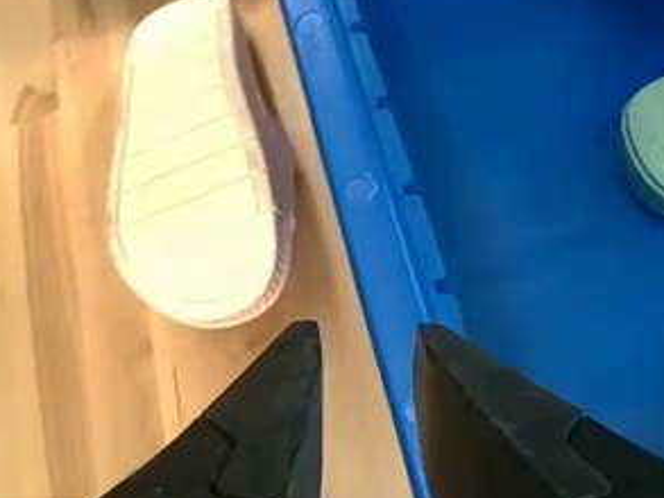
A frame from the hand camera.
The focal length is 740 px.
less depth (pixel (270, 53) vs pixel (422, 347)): Pixel (422, 347)
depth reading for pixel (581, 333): 37.9 centimeters
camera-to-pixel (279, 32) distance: 49.7 centimeters
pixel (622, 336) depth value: 37.4 centimeters
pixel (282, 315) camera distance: 42.5 centimeters
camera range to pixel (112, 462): 41.5 centimeters
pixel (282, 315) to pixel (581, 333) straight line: 16.2 centimeters
